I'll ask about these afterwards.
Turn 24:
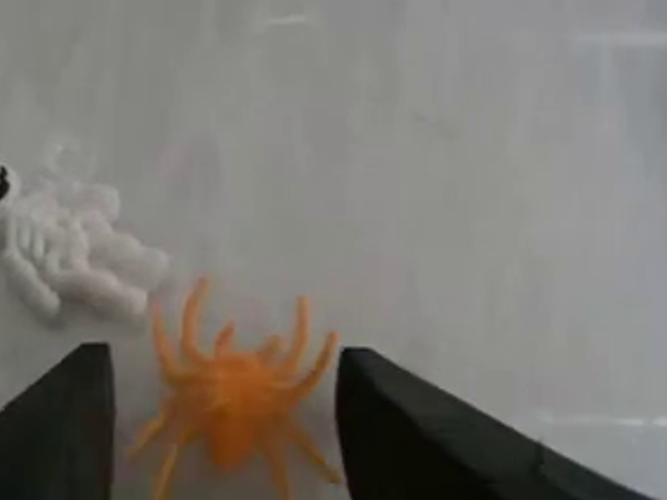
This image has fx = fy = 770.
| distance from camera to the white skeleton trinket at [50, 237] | 106 mm |
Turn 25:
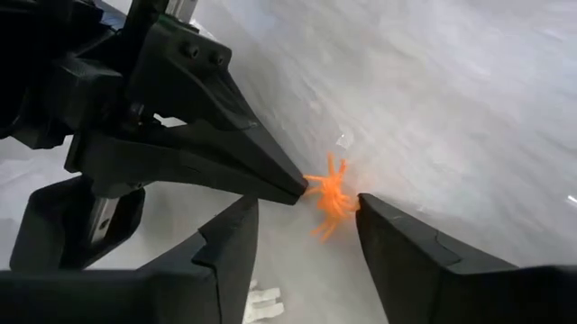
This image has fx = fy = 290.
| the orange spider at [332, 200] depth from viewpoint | 127 mm |
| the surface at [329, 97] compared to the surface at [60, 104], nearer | the surface at [60, 104] |
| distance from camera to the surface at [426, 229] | 77 mm |
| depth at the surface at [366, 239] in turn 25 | 98 mm |
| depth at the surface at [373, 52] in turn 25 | 127 mm |
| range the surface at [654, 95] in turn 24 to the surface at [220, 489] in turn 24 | 101 mm |
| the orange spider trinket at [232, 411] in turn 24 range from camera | 108 mm |
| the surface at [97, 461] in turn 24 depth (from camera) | 87 mm |
